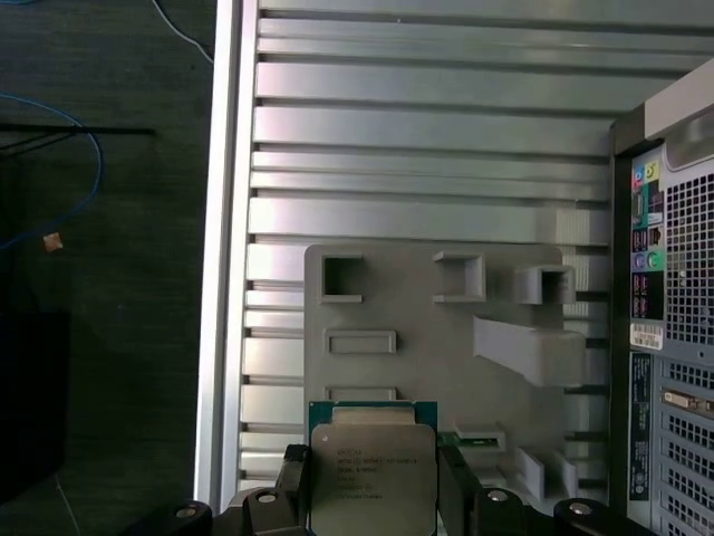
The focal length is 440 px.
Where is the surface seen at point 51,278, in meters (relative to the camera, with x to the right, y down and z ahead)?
(-0.844, 0.014, 1.204)

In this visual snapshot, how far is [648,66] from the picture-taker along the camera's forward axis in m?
0.384

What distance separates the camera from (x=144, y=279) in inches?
47.52

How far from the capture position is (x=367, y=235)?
377 mm

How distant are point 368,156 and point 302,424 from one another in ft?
0.766

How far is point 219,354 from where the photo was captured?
14.74 inches

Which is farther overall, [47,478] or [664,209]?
[47,478]

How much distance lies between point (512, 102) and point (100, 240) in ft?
3.891

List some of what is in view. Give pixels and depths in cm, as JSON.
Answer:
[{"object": "cpu", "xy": [373, 465], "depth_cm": 14.3}]

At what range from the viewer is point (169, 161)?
1221 millimetres

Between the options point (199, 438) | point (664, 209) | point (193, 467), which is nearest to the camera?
point (664, 209)

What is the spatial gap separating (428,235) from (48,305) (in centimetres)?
123.4

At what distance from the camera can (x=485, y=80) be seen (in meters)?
0.383

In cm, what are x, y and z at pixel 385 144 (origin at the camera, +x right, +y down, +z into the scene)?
(2.4, -11.1, 38.1)

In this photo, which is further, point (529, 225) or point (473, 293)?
point (529, 225)

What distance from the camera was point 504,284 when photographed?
371 millimetres

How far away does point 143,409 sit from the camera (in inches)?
46.79

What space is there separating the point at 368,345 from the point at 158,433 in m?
1.060
